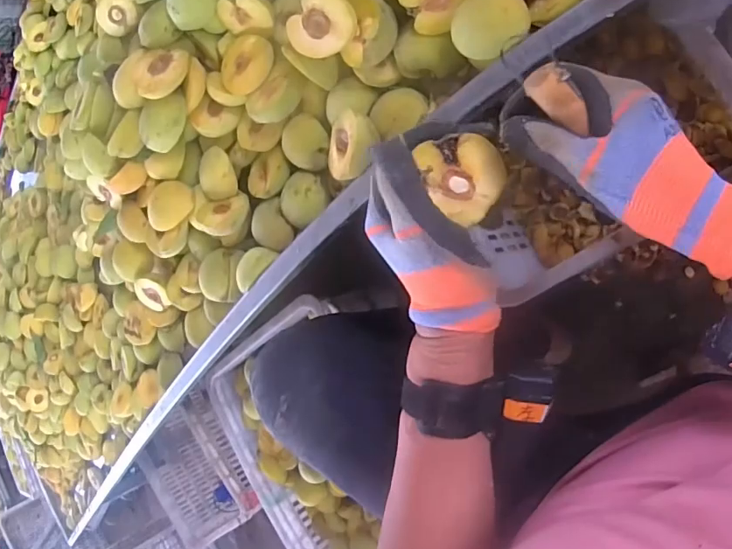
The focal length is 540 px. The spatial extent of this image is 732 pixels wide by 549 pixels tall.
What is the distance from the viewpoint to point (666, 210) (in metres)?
0.238

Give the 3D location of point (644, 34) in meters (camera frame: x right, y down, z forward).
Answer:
(0.309, -0.310, 0.550)

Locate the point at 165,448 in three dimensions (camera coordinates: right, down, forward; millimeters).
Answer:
(-563, 425, 1325)

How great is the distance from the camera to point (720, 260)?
232 mm

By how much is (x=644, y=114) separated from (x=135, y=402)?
81.8 cm

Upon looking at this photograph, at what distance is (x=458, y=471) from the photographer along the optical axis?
1.103ft

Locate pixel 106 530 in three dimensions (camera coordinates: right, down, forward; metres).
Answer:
(-1.476, 1.206, 2.390)

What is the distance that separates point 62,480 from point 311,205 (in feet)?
4.546

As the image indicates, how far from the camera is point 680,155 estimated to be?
23.7 cm

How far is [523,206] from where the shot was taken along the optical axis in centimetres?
71.3

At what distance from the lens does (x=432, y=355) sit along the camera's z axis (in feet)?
1.104

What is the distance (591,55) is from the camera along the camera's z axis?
1.959 feet

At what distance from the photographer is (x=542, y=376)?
1.050 feet

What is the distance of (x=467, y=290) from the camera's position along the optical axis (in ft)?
1.029

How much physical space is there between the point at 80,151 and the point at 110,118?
5.8 cm
